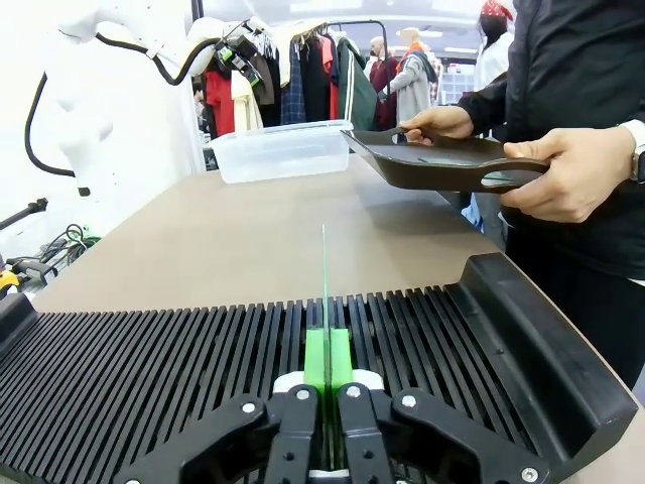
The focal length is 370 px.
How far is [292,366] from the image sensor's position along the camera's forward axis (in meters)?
0.22

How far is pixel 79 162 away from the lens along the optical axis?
2.640 feet

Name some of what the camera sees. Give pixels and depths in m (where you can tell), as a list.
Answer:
- rack [152,374]: 0.213 m
- PCB [325,292]

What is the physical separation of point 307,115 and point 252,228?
1521mm

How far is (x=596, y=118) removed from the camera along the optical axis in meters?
0.30

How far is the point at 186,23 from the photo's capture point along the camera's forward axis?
200.4cm

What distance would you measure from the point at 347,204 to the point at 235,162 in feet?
1.12

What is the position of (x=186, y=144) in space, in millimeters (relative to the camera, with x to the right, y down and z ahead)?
(-837, -647, 2071)

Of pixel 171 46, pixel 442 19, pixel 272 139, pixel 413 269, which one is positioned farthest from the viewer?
pixel 442 19

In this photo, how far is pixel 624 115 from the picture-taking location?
26.9 cm

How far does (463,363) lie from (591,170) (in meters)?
0.20

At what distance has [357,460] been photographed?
0.08 metres

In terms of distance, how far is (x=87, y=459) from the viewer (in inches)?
5.71

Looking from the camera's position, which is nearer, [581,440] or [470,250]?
[581,440]

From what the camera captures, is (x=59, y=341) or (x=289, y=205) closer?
(x=59, y=341)

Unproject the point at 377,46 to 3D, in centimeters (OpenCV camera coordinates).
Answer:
(57.7, -216.1, 343.5)

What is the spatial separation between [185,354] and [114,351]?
0.06 metres

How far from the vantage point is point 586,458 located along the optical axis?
0.400 ft
